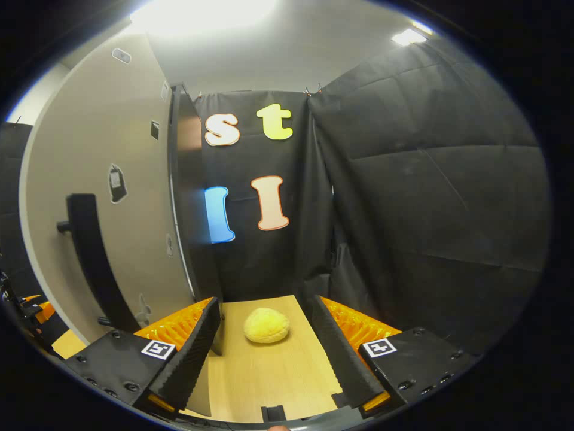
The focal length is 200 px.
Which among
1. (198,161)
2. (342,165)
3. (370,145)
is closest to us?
(198,161)

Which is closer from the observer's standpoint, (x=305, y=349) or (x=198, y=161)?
(x=305, y=349)

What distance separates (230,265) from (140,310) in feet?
2.583

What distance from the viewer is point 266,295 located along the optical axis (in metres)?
0.952

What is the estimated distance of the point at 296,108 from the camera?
99.9 centimetres

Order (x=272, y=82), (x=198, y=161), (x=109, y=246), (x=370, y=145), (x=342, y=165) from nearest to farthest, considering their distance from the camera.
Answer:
(x=109, y=246) < (x=198, y=161) < (x=370, y=145) < (x=342, y=165) < (x=272, y=82)

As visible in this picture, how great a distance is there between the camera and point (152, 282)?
0.196 metres

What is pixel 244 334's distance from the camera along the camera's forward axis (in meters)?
0.550

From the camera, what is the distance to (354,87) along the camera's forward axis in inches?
26.24

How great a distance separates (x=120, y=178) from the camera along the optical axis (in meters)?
0.153

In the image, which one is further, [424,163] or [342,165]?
[342,165]

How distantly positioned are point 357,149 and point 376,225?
1.161 feet

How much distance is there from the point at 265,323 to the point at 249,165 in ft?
2.623

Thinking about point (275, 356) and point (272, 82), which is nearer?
point (275, 356)

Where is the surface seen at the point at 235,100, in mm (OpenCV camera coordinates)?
(-280, -770, 921)

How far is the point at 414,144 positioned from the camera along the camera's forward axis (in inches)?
19.57

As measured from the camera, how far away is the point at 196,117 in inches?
21.52

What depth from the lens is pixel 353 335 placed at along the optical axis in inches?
3.33

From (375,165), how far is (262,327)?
0.745 m

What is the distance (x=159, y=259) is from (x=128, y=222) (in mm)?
102

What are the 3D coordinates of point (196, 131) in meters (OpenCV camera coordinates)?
(-0.299, -0.327, 0.548)

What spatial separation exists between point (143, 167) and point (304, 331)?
0.705 m

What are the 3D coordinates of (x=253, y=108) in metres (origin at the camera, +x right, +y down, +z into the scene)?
(-0.176, -0.708, 0.946)
